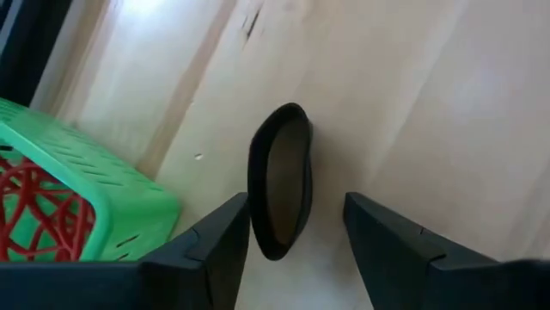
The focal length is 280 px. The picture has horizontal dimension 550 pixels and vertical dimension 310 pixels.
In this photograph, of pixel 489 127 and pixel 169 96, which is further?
pixel 169 96

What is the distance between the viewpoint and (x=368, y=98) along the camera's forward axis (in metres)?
0.106

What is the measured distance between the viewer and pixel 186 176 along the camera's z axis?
0.411 feet

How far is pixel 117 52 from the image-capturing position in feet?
0.455

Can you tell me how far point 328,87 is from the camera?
0.110m

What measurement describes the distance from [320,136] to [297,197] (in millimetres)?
26

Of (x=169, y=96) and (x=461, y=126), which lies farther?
(x=169, y=96)

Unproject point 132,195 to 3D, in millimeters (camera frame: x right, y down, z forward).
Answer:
(-48, 13, 93)

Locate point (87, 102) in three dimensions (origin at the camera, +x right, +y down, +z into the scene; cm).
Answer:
(-9.8, -2.9, 14.2)

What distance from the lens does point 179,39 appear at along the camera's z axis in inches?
5.09

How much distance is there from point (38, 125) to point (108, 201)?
2.51 inches

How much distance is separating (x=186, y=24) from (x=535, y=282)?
0.143m

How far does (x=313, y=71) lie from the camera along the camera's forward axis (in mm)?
112

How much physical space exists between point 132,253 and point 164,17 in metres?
0.106

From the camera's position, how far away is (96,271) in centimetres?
3.5

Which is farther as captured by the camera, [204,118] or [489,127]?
[204,118]

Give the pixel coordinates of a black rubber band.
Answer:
(279,180)

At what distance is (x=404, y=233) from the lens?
71 millimetres
